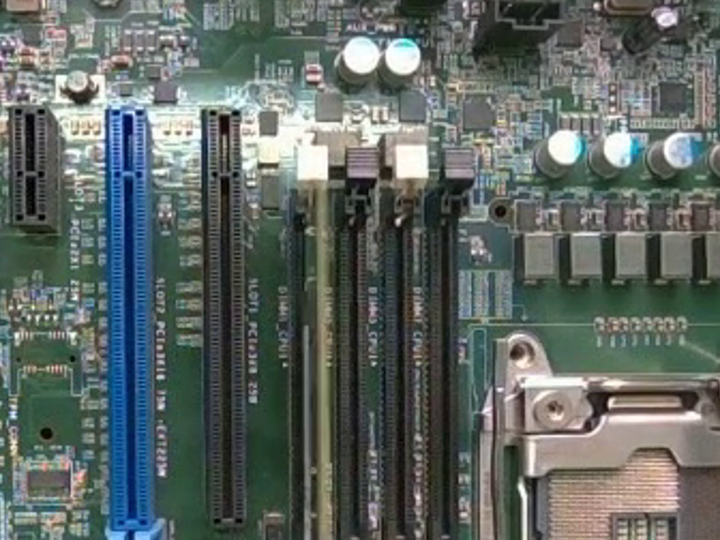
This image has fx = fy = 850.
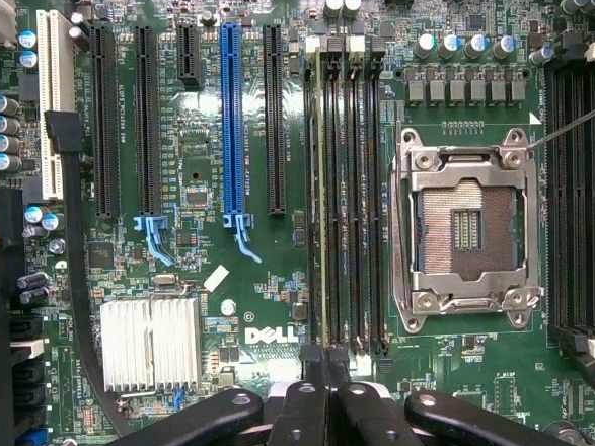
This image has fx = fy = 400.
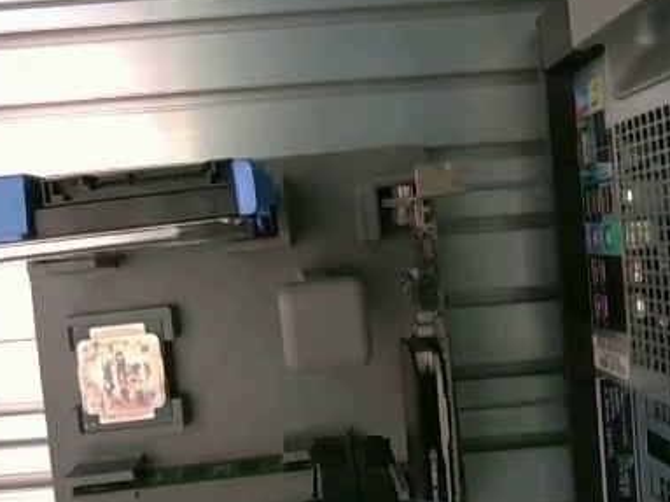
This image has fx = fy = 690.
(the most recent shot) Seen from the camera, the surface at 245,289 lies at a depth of 363 millimeters.
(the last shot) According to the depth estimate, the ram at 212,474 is 341 millimeters from the camera.
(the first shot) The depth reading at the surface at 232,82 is 193 millimeters.
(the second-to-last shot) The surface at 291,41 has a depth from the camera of 198 millimeters.
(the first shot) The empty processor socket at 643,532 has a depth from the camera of 195 millimeters.
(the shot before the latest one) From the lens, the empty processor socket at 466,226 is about 202 millimeters away.
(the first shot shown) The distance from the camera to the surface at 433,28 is 202 millimeters.
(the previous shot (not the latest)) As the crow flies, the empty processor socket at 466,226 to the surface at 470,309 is 42 millimeters.
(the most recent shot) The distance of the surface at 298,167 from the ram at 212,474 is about 163 millimeters.
